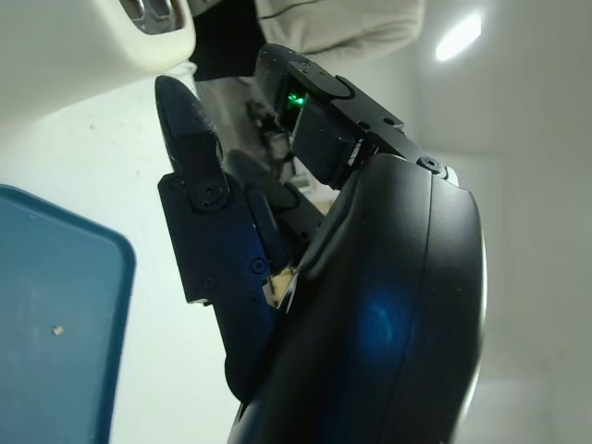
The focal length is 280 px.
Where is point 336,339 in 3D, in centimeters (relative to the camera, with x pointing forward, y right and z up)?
(5.4, 0.9, -2.3)

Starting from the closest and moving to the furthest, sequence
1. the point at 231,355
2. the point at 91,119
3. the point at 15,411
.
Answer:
the point at 231,355 < the point at 15,411 < the point at 91,119

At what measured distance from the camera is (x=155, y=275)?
0.377 meters

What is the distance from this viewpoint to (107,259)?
11.88 inches

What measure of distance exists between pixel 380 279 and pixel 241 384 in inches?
1.63

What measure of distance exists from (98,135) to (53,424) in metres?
0.277

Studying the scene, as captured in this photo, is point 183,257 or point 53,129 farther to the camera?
point 53,129

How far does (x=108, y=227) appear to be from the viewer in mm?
309

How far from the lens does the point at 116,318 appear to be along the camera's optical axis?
0.300 metres

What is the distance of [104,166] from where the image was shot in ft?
1.020

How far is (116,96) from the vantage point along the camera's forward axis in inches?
13.42

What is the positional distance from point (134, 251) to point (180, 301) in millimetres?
123

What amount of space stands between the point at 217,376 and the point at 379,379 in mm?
539

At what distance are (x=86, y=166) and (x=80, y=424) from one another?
0.802 ft

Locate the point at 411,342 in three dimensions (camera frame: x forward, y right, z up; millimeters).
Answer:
(53, 23, -23)

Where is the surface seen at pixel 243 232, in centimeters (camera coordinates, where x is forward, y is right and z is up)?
(7.6, -1.2, -0.4)

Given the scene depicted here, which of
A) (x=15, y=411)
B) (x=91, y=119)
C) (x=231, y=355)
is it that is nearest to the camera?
(x=231, y=355)

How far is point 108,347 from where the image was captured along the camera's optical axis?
11.28 inches

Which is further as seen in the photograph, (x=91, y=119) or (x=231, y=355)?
(x=91, y=119)

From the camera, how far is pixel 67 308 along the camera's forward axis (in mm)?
250

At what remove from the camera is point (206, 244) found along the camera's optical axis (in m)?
0.075

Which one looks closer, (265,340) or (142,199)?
(265,340)

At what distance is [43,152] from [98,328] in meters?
0.176
